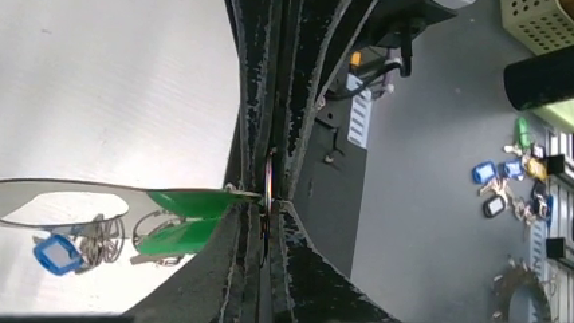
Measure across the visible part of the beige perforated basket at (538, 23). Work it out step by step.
True span ≈ 7.7 cm
Edges: (509, 31), (559, 4)
Span in pixels = √((559 − 509)² + (31 − 4)²) = 57 px
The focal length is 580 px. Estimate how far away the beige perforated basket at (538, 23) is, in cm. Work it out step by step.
Depth = focal length × true span / span in pixels = 580 × 7.7 / 57 = 78.4 cm
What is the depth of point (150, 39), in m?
0.459
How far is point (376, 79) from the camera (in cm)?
60.7
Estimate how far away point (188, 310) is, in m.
0.079
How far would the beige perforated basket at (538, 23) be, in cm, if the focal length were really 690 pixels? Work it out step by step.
Depth = focal length × true span / span in pixels = 690 × 7.7 / 57 = 93.2 cm
